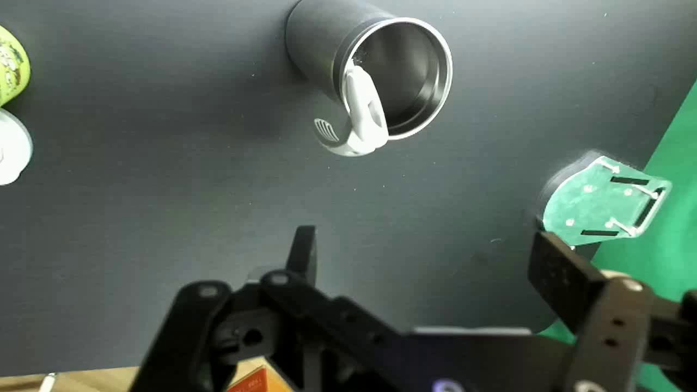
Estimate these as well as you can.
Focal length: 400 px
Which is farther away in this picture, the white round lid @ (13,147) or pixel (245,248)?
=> Pixel (245,248).
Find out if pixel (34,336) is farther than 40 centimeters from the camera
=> Yes.
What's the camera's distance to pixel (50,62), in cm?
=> 40.8 centimeters.
